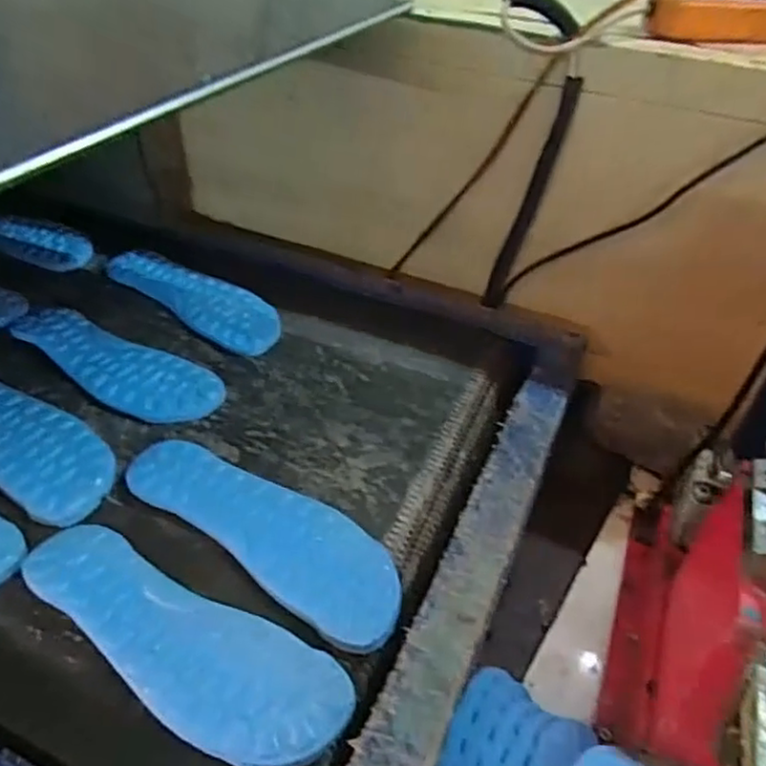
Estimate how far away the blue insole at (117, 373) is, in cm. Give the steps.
Endpoints: (11, 324), (213, 411)
Physical size: about 21.0 cm
Size in pixels = sqrt((213 - 11)^2 + (411 - 324)^2) = 220 px
Focal length: about 660 px
Depth = focal length * physical size / size in pixels = 660 * 21.0 / 220 = 63.0 cm
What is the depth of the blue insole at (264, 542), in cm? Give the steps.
Endpoints: (148, 446), (393, 632)
Physical size: about 23.1 cm
Size in pixels = sqrt((393 - 148)^2 + (632 - 446)^2) = 308 px
Depth = focal length * physical size / size in pixels = 660 * 23.1 / 308 = 49.5 cm
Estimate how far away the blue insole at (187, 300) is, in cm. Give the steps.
Endpoints: (112, 257), (279, 340)
Physical size: about 20.3 cm
Size in pixels = sqrt((279 - 112)^2 + (340 - 257)^2) = 186 px
Depth = focal length * physical size / size in pixels = 660 * 20.3 / 186 = 72.0 cm
